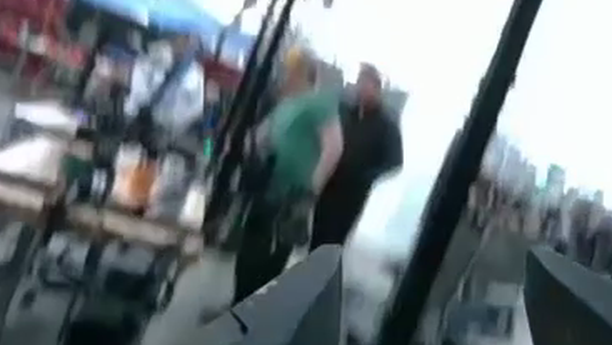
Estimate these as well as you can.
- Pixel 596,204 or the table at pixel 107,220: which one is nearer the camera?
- The table at pixel 107,220.
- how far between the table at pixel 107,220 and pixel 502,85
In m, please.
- 1.35 m.
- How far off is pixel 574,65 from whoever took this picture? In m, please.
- 3.49 m.
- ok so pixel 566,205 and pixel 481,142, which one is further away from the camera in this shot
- Pixel 566,205.
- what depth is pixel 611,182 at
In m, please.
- 3.49 m.
